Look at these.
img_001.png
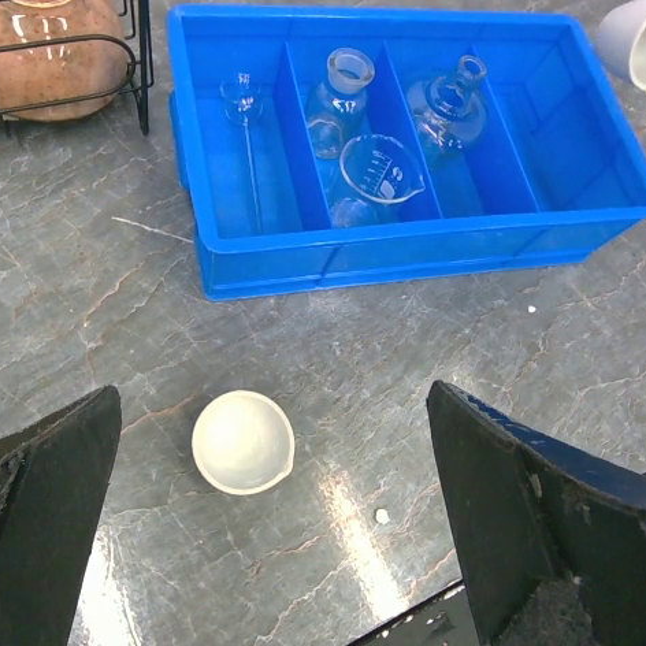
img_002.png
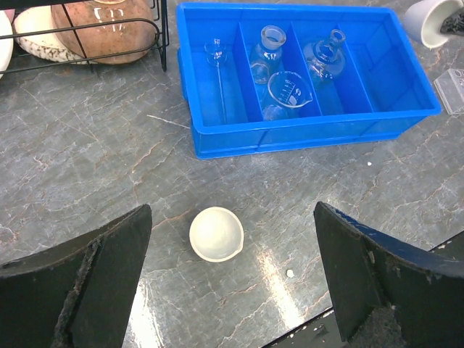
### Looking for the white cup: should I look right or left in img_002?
right

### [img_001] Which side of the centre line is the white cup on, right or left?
right

